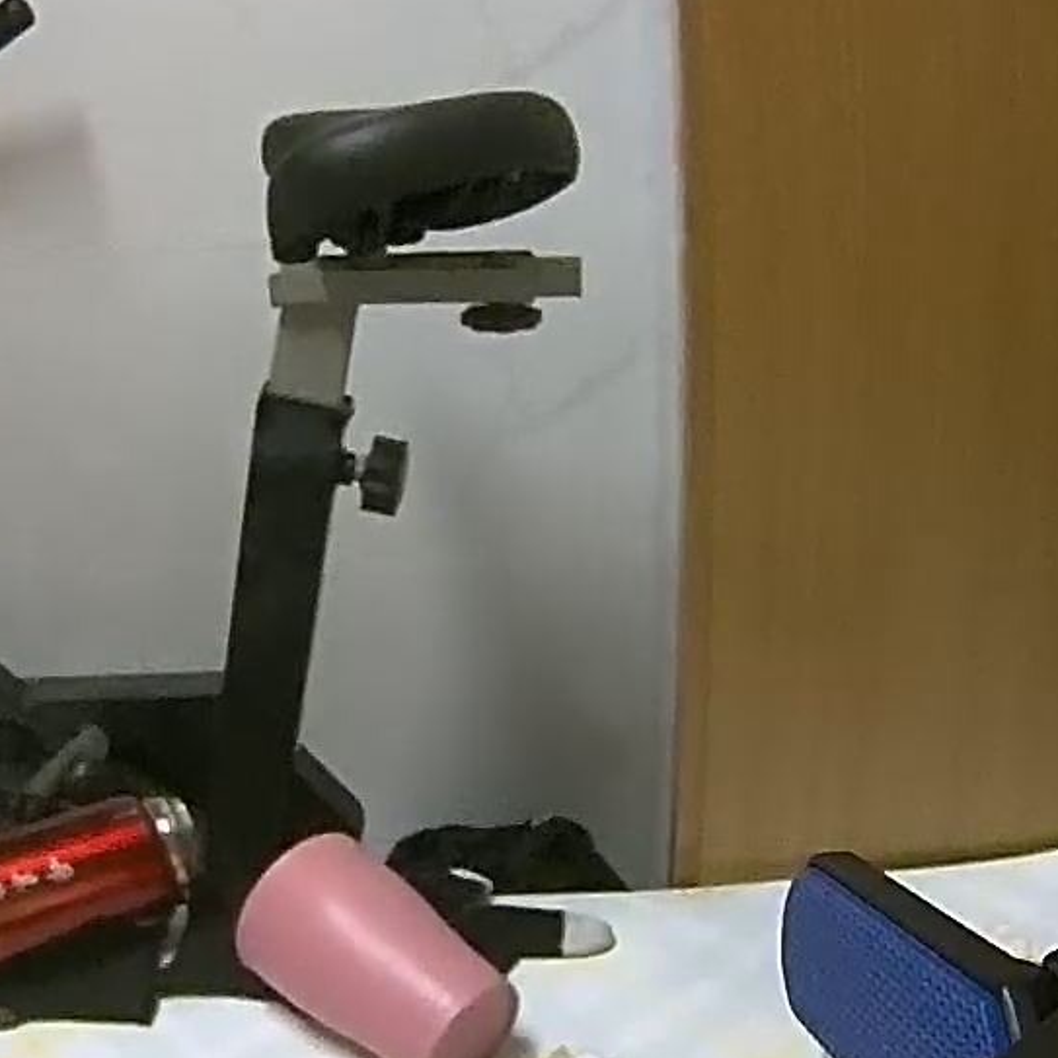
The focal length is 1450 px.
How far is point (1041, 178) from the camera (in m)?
0.521
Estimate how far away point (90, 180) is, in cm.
118.5
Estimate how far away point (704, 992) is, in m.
0.576
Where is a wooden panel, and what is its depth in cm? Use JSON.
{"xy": [975, 43], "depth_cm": 50.6}
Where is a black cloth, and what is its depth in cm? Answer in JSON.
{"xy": [90, 975], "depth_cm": 60.9}
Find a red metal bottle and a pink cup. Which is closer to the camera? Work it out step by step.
Red metal bottle: pixel (26, 885), depth ≈ 60.2 cm
Pink cup: pixel (377, 959), depth ≈ 54.2 cm
Comparison: 54.2 < 60.2
Answer: pink cup
